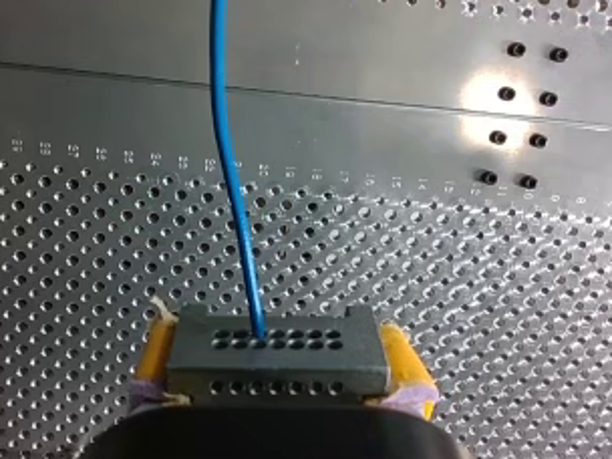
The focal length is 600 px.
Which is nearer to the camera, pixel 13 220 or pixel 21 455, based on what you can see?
pixel 13 220

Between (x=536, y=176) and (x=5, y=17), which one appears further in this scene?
(x=536, y=176)

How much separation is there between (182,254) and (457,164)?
21.8 centimetres

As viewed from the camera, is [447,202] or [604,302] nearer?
[447,202]

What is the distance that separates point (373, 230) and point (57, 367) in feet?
0.914

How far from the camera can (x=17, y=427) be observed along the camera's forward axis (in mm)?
495

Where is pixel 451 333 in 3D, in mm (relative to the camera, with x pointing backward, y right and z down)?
(-495, 117, 84)

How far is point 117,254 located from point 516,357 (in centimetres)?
33.1

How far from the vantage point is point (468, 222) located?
0.473m

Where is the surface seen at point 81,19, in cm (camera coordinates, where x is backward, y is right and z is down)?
(-41.2, -15.3, -14.4)

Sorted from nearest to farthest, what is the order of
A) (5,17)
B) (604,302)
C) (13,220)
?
(5,17) → (13,220) → (604,302)

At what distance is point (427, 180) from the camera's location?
0.459 metres

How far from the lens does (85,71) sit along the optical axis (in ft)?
1.394

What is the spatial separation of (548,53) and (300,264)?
23.0cm

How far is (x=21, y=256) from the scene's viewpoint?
0.457 m

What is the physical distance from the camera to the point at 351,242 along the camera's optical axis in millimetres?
468

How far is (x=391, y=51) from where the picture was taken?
0.431 meters

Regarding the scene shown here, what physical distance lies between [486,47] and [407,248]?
6.02 inches

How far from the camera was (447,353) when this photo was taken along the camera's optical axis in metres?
0.500

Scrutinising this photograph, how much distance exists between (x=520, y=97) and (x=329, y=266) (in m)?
0.184

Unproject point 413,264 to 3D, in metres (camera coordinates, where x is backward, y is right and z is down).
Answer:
(-0.477, 0.084, 0.028)

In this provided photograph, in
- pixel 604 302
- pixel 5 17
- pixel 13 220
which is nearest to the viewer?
pixel 5 17

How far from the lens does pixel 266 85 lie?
43.2 centimetres
